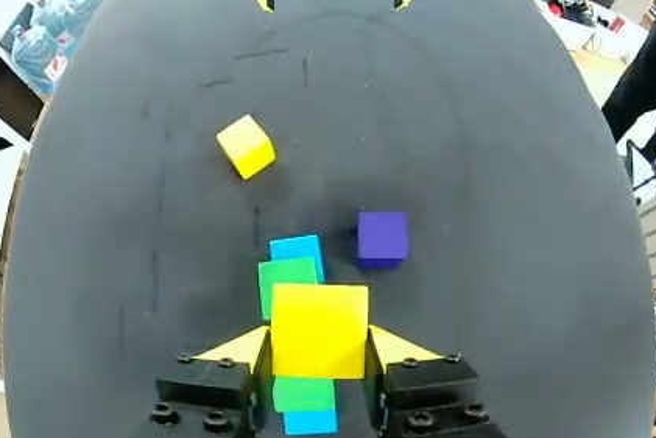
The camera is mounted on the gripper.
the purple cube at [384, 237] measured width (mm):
31
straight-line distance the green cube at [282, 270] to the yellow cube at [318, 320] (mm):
58
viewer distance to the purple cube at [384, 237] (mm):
200
